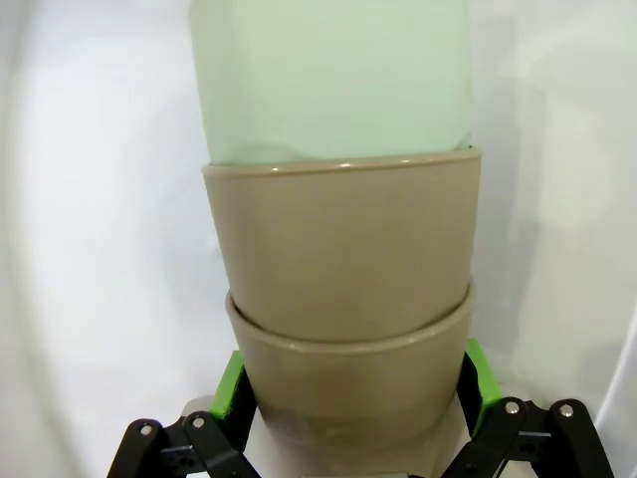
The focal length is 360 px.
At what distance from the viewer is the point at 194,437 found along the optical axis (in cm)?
8.4

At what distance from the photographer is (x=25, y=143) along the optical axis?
126mm

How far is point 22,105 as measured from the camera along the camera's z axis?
4.80 inches

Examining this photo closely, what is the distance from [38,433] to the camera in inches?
5.92

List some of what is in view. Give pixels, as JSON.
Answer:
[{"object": "bottom tan cup", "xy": [347, 368]}]
